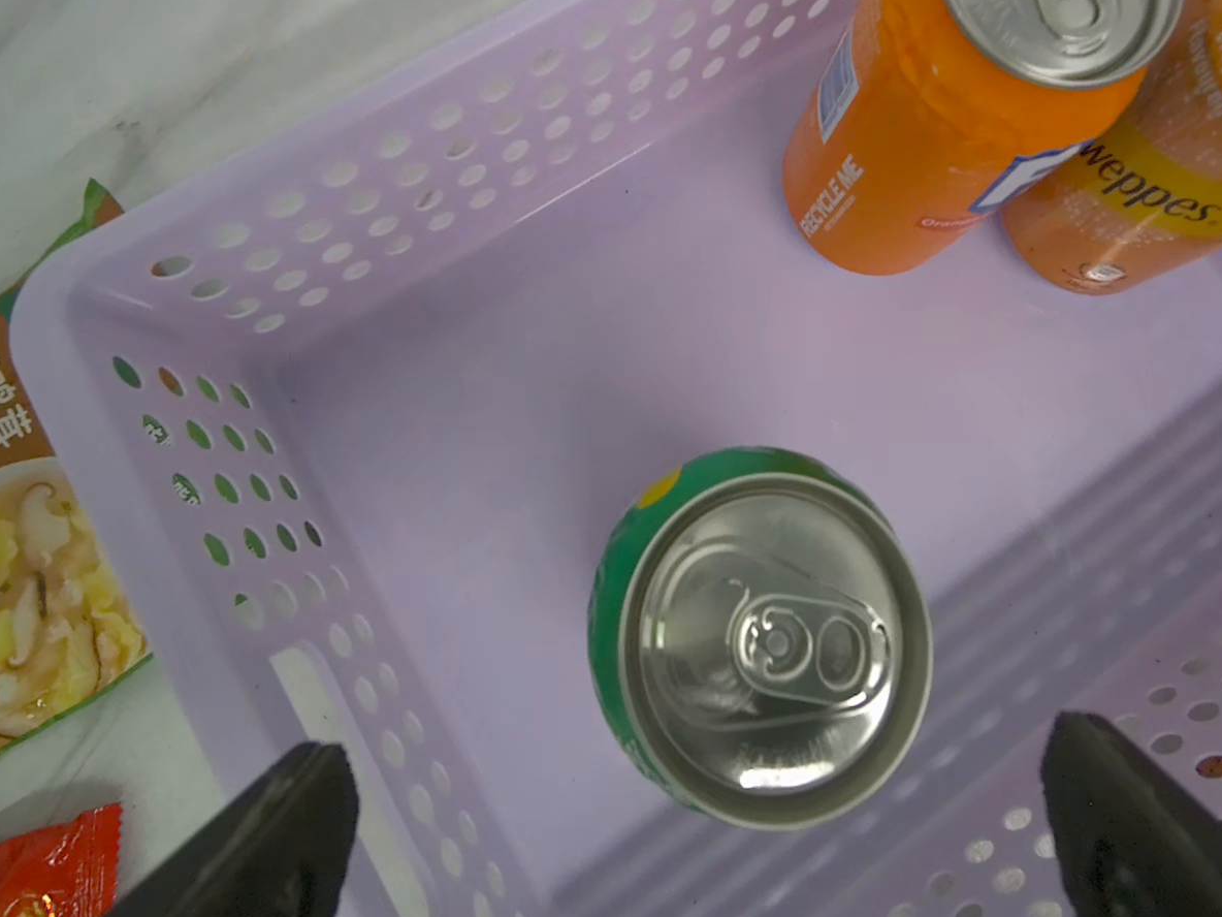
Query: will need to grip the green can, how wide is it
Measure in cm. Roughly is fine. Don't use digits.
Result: six centimetres
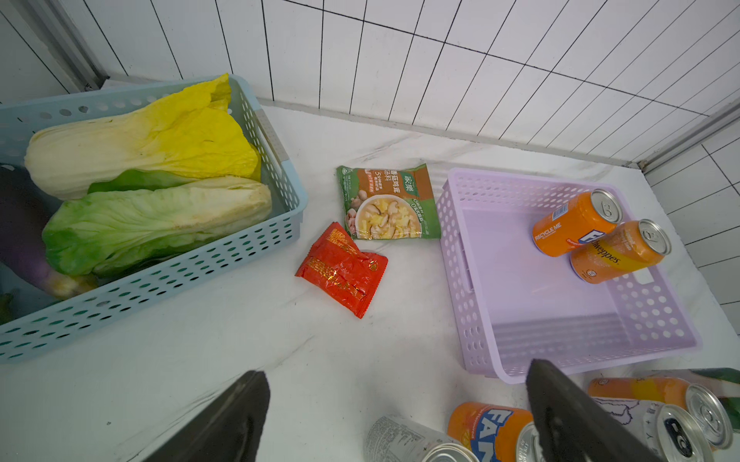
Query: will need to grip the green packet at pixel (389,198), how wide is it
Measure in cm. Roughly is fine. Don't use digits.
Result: fourteen centimetres
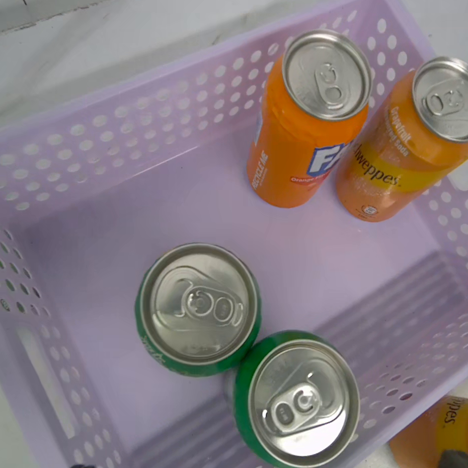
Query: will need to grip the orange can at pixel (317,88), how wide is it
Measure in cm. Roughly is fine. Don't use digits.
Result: six centimetres
